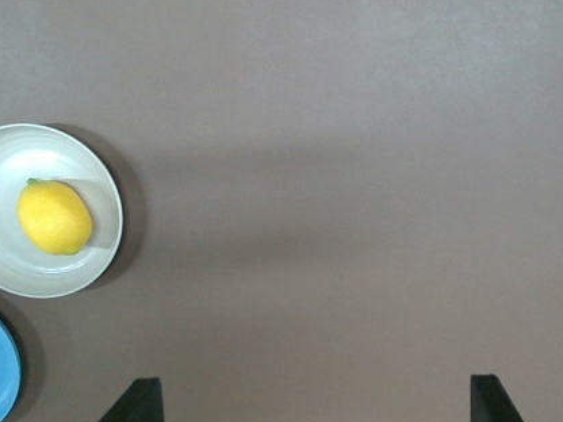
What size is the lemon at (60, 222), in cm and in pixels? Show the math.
True size: about 7.9 cm
Edge pixels: (20, 195), (86, 239)
Size in pixels = sqrt((86 - 20)^2 + (239 - 195)^2) = 79 px
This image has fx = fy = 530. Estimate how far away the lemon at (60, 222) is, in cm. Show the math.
Distance from the camera = focal length * true size / size in pixels = 530 * 7.9 / 79 = 53.0 cm
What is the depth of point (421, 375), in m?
0.63
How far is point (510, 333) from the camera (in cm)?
62.1
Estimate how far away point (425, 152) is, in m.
0.58
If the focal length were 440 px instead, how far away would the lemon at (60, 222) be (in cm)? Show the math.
Distance from the camera = focal length * true size / size in pixels = 440 * 7.9 / 79 = 44.0 cm
